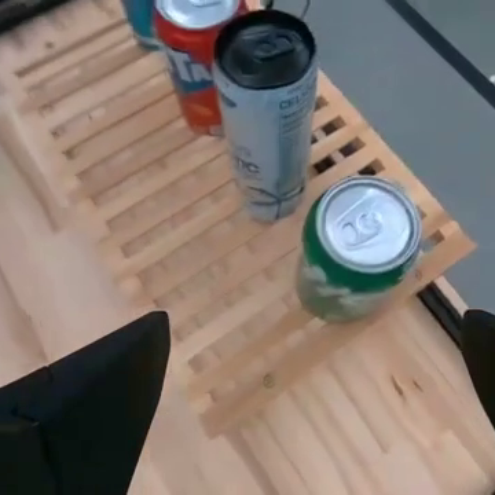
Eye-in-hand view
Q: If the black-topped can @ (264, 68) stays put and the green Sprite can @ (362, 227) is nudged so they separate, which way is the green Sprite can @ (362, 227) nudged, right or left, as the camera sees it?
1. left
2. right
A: 2.
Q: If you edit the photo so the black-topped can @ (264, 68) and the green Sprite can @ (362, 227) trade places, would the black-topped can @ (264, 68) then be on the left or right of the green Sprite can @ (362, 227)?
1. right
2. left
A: 1.
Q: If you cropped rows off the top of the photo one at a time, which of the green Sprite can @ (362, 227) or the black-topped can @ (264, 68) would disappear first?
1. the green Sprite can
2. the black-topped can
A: 2.
